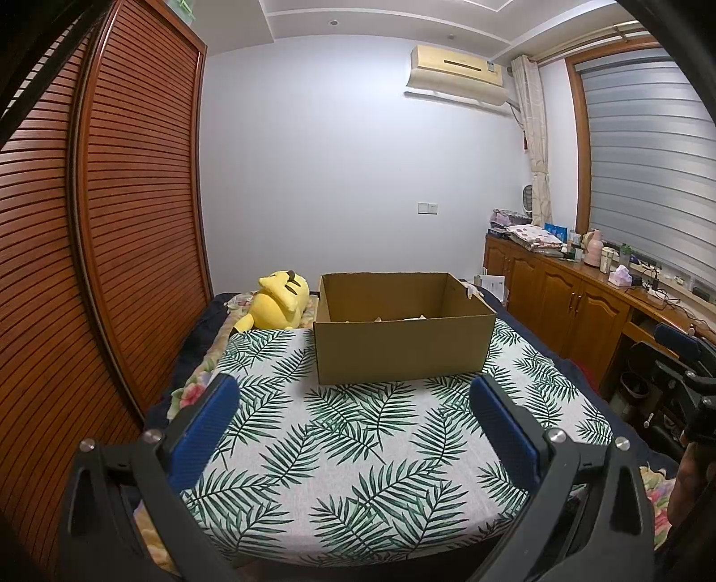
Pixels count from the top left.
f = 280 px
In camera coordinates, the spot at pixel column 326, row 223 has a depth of 84.2 inches.
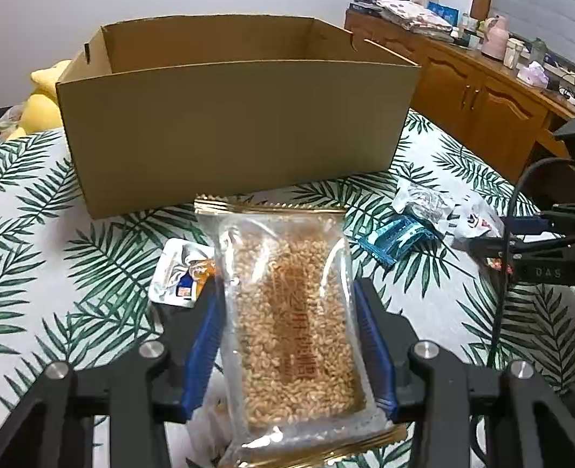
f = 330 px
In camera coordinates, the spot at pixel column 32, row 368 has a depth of 6.0 inches.
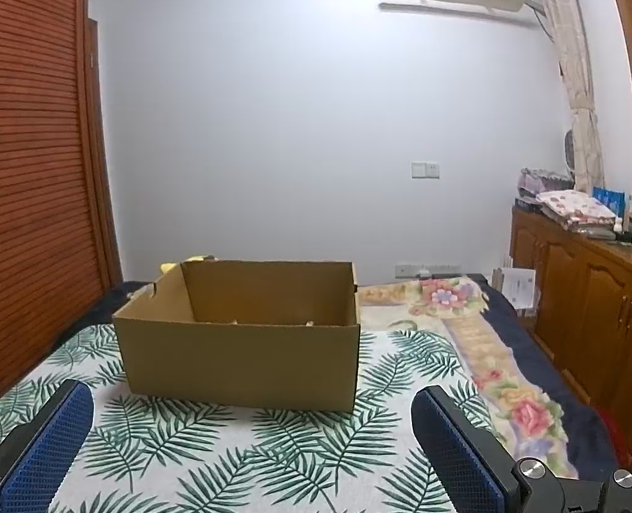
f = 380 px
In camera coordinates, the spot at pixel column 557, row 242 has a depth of 65.4 inches.
